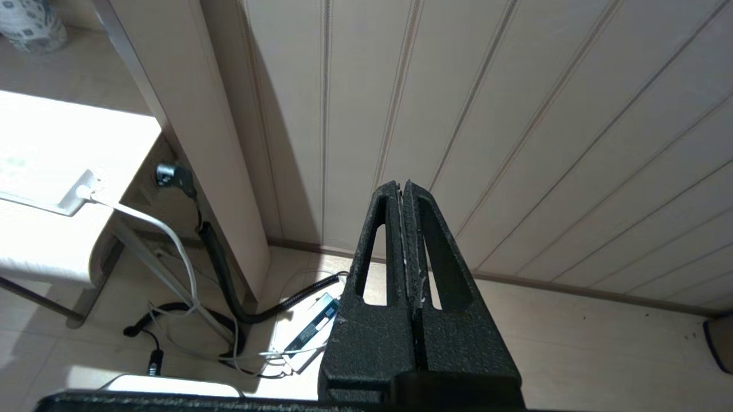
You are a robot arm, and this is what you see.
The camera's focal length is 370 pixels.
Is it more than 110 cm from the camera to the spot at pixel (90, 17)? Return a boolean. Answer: false
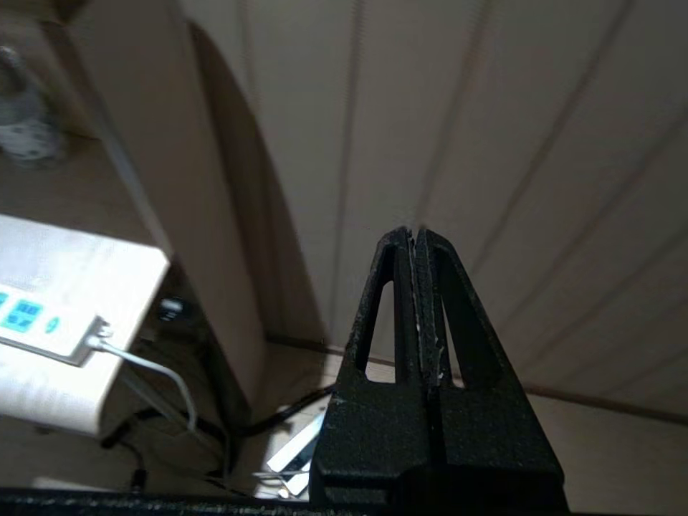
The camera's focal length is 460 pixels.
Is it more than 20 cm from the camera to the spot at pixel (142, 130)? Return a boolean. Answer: true
